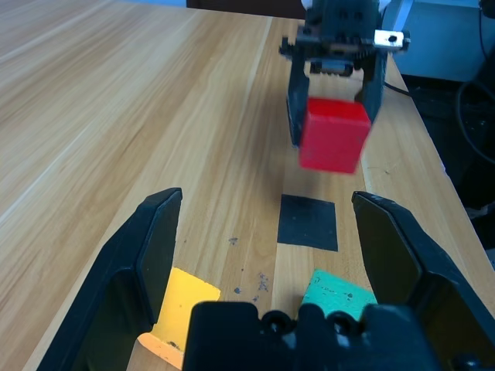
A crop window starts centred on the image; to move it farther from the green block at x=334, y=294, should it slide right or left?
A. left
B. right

A. left

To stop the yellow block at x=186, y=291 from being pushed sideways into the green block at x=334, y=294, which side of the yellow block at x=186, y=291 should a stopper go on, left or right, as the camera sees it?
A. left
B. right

B. right

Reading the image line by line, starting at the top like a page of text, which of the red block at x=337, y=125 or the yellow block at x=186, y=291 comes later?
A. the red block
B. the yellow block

B. the yellow block

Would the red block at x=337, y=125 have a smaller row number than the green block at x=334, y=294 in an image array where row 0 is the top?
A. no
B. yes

B. yes

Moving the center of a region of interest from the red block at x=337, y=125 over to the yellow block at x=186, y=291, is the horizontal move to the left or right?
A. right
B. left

B. left

